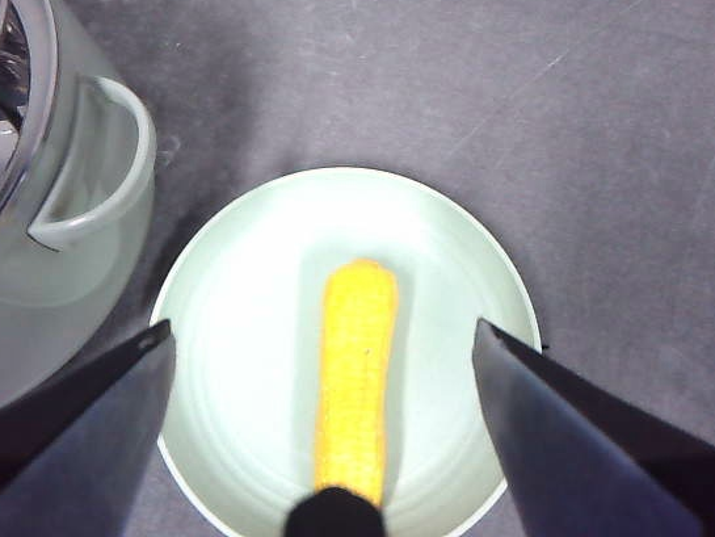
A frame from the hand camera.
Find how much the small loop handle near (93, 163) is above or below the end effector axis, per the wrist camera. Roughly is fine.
4 millimeters up
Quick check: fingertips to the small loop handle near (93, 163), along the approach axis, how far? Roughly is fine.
approx. 127 millimeters
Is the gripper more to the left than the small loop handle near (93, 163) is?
no
